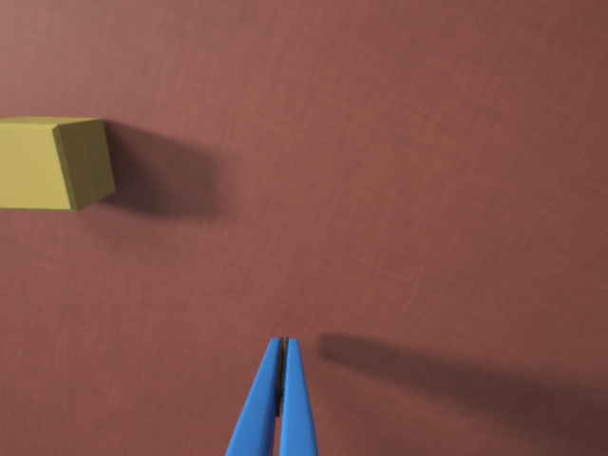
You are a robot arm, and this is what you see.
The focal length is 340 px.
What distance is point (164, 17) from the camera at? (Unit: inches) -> 5.0
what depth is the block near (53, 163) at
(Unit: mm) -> 117
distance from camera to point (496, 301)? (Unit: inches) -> 6.9
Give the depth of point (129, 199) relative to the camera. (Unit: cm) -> 15.3
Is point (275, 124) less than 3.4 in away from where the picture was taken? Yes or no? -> No.
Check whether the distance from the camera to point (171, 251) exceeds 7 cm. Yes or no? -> Yes.
